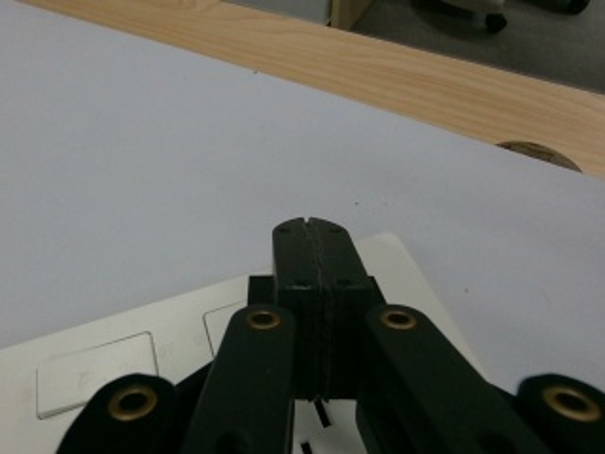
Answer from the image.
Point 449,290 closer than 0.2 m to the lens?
yes
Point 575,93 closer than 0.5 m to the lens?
yes
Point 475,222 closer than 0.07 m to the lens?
no
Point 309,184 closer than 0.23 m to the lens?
yes
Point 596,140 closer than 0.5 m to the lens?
yes
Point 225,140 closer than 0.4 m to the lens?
yes
